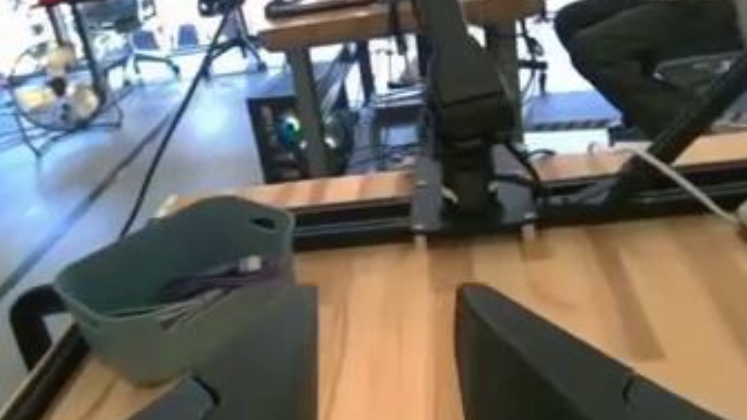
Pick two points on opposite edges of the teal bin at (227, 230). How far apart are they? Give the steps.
True size ≈ 20.0 cm
Opposite edges: (88, 339), (291, 235)
Apparent size = sqrt((291 - 88)^2 + (339 - 235)^2) = 228 px
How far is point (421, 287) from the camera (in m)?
0.68
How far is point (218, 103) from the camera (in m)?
4.13
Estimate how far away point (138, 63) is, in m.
4.54
